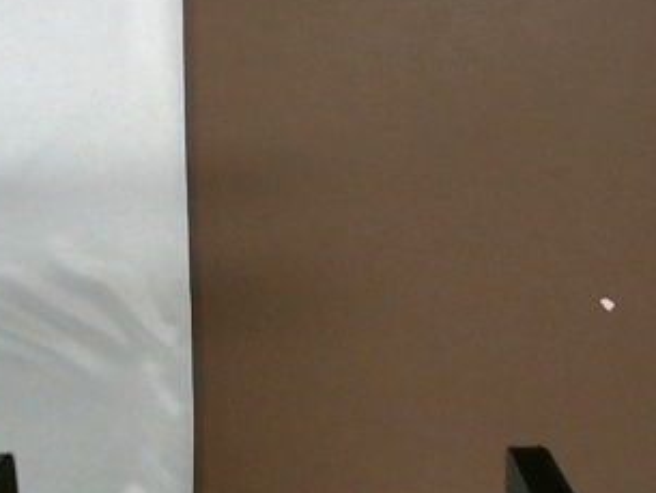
### Camera-to-brown table at (x=594, y=29) range? Don't use digits. Not visible? Then just say "null".
fifty-seven centimetres

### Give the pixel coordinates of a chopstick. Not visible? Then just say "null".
null

### how far away is the surface at (x=162, y=85) from the camera in this shot
Don't use digits.
fifty-seven centimetres

### Depth of the surface at (x=164, y=138) from the viewer? Don't use digits.
fifty-eight centimetres

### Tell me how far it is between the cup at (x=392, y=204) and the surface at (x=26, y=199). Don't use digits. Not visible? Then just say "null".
null

### Point to a pale crumb. Not visible? Then just say "null".
(x=605, y=304)

